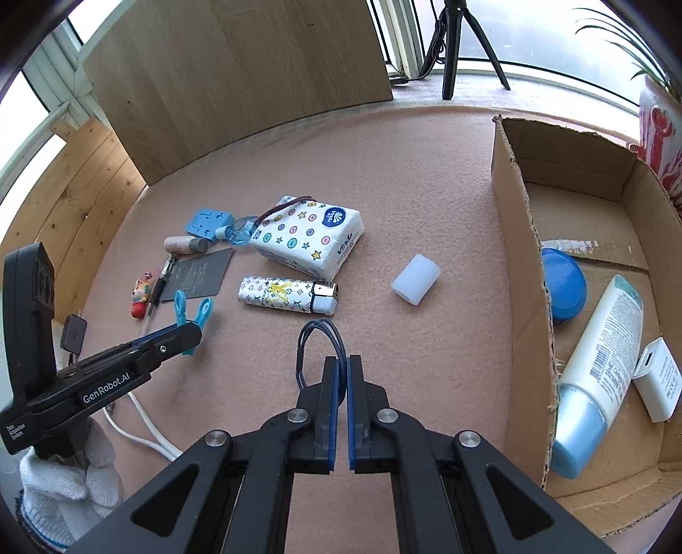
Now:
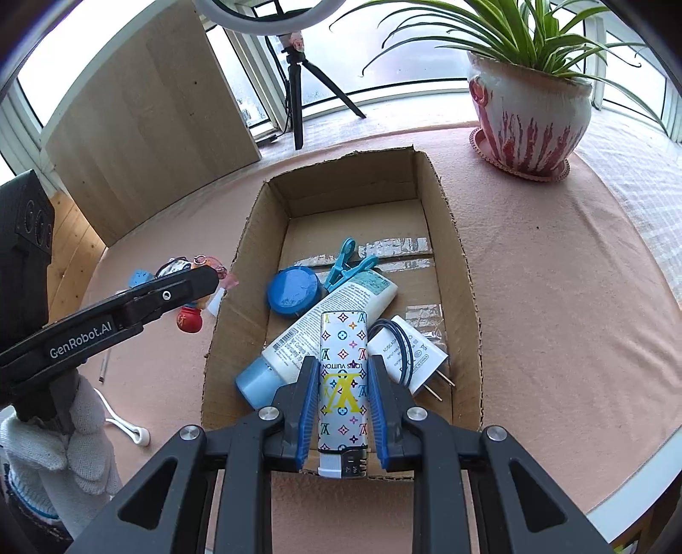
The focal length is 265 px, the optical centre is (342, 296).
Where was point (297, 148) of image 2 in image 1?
[445, 98]
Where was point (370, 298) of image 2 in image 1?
[640, 313]
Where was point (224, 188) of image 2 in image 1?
[350, 121]
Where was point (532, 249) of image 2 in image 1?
out of view
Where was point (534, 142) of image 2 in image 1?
out of view
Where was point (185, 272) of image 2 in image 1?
moved
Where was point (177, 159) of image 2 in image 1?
[276, 77]
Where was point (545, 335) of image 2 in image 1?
out of view
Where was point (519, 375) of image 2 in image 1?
out of view
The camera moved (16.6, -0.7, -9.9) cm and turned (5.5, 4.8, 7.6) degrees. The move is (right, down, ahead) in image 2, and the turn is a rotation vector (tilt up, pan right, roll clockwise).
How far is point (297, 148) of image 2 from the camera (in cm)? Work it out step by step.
In image 1: (445, 98)
Lens distortion: too large to triangulate
Depth ≈ 41.2 cm
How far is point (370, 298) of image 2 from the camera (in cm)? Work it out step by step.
In image 1: (640, 313)
Lens distortion: too large to triangulate
Depth ≈ 19.8 cm
